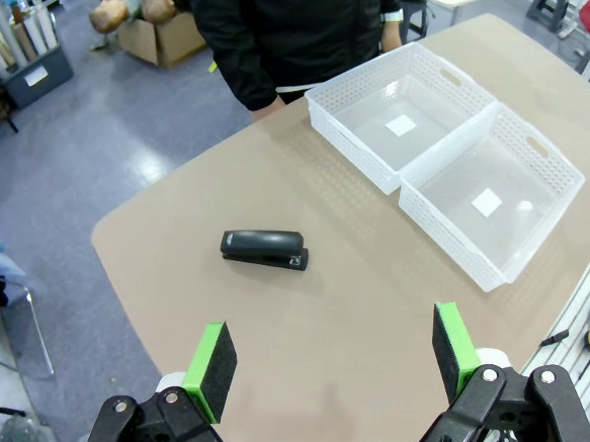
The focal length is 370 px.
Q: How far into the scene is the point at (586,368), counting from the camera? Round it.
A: About 52 cm.
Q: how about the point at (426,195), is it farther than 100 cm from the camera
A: No.
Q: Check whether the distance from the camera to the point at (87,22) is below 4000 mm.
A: Yes.
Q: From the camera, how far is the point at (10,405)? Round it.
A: About 115 cm.
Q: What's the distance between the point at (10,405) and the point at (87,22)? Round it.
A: About 318 cm.
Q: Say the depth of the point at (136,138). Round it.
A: About 190 cm.
